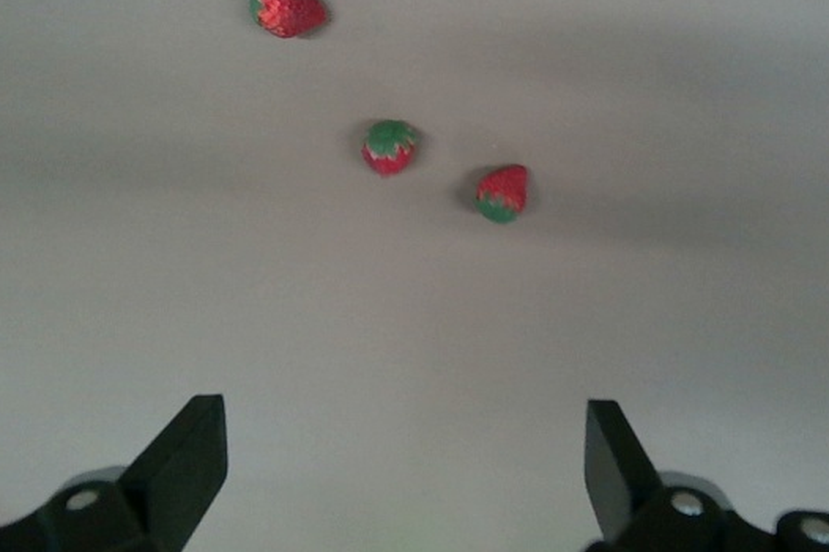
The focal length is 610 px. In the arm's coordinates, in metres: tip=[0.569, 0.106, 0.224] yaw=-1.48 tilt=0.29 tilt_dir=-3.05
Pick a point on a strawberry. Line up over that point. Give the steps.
Strawberry: at (287, 8)
Where the gripper would land: (430, 136)
Gap right in the image ≈ -0.072 m
Gap up in the image ≈ 0.081 m
Image right, in the arm's axes = (cos(yaw), sin(yaw)) = (cos(-1.48), sin(-1.48)) = (0.091, -0.996)
Image up, in the arm's axes = (-sin(yaw), cos(yaw)) = (0.996, 0.091)
Move = gap right × image right + gap up × image up = -0.072 × (0.091, -0.996) + 0.081 × (0.996, 0.091) = (0.074, 0.079) m
Target = tip + move = (0.569, 0.106) + (0.074, 0.079) = (0.643, 0.185) m
Distance to move = √(0.074² + 0.079²) = 0.108 m
Already lined up (within 0.02 m)? 0.108 ≥ 0.02, so no
